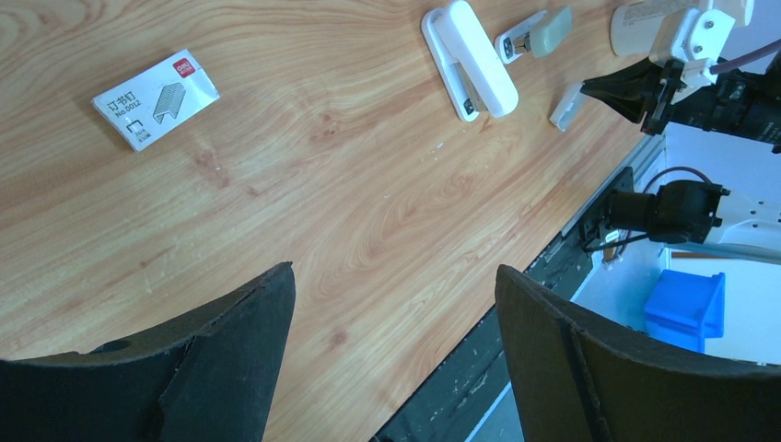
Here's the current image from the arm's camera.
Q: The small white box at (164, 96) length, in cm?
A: Somewhere around 5.4 cm.
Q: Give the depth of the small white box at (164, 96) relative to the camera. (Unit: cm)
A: 20.8 cm or so.
